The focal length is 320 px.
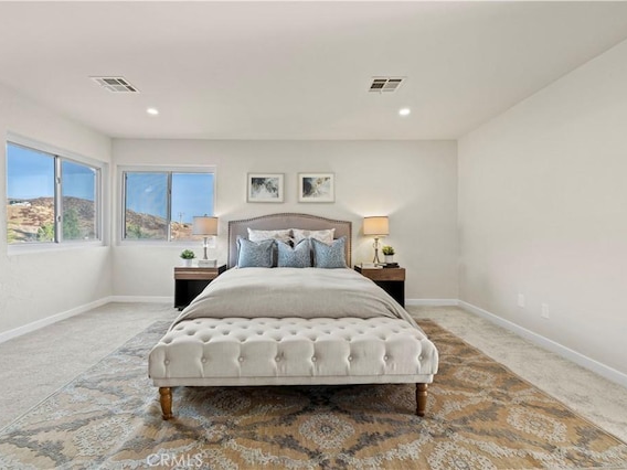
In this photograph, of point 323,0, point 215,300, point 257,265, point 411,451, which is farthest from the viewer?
point 257,265

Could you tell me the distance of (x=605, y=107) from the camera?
255 centimetres

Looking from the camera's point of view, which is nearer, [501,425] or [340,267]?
[501,425]

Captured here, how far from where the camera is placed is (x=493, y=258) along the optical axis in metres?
3.98

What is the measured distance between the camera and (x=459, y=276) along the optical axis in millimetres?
4826

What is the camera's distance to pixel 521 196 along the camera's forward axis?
3483 mm

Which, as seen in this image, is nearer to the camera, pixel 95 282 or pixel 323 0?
pixel 323 0

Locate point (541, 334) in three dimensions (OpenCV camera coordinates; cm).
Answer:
(219, 96, 318)

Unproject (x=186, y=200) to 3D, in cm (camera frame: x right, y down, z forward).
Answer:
(-197, -53, 488)

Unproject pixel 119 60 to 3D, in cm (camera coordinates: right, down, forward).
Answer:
(-154, -139, 250)

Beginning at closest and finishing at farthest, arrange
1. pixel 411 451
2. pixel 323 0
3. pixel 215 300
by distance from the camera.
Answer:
pixel 411 451 < pixel 323 0 < pixel 215 300

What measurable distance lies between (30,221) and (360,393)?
3.90 meters

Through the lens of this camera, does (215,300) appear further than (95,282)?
No

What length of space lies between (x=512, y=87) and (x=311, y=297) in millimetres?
2749

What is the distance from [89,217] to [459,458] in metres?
5.02

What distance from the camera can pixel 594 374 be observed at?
2555 millimetres

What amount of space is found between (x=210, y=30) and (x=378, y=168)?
320 centimetres

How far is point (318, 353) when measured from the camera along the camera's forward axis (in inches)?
73.5

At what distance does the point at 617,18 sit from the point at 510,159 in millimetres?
1641

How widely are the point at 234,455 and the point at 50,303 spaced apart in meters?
3.34

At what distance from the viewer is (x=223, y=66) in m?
2.64

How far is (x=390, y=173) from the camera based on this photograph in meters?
4.86

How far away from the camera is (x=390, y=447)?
1630 millimetres
